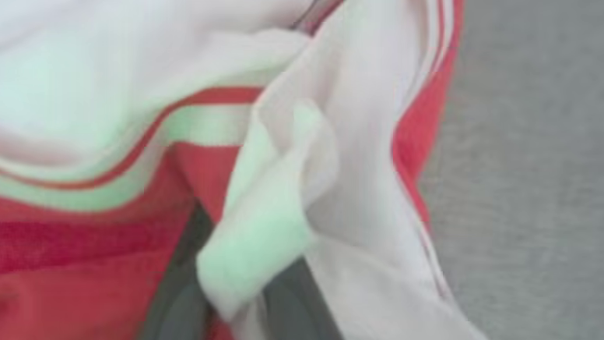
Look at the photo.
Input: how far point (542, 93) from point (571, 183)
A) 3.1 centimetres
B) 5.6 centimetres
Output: A
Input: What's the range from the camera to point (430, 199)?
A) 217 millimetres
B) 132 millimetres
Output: B
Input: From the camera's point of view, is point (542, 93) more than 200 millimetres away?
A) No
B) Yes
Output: A
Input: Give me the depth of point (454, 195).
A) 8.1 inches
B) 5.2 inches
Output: B
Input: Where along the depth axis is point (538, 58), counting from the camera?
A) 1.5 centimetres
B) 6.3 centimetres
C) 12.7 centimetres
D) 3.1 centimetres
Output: C
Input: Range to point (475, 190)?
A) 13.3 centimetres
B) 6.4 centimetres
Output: A
